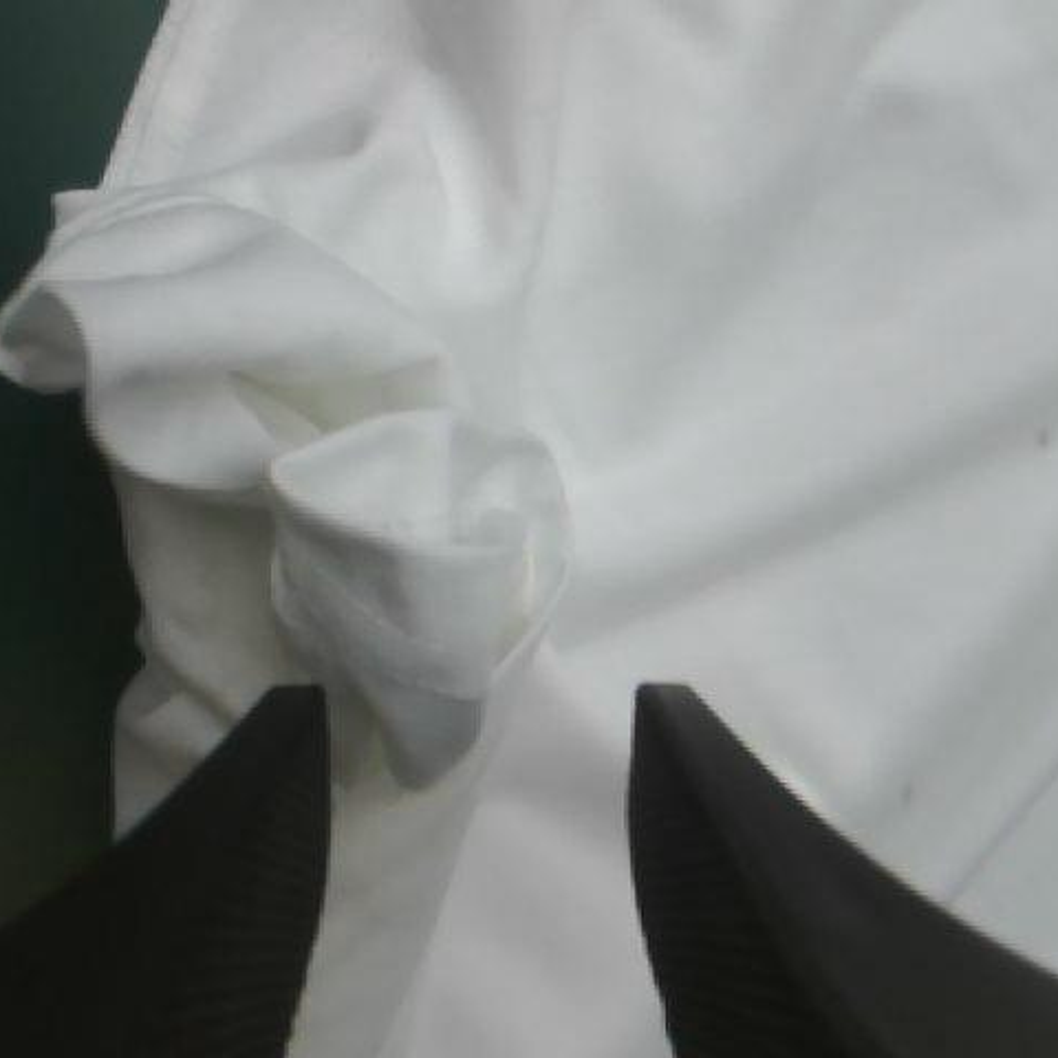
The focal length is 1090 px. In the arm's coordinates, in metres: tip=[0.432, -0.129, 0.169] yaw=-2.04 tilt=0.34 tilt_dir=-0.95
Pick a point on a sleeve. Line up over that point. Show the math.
Sleeve: at (422, 530)
Going straight down, the gripper lands at: (470, 719)
Offset right in the image ≈ -0.006 m
Offset up in the image ≈ 0.025 m
Image right, in the arm's axes = (cos(yaw), sin(yaw)) = (cos(-2.04), sin(-2.04)) = (-0.452, -0.892)
Image up, in the arm's axes = (-sin(yaw), cos(yaw)) = (0.892, -0.452)
Move = offset right · image right + offset up · image up = -0.006 · (-0.452, -0.892) + 0.025 · (0.892, -0.452) = (0.025, -0.006) m
Target = tip + move = (0.432, -0.129) + (0.025, -0.006) = (0.457, -0.135) m
Length of the move = √(0.025² + (-0.006)²) = 0.026 m
Lined up before the move (within 0.02 m)? 0.026 ≥ 0.02, so no
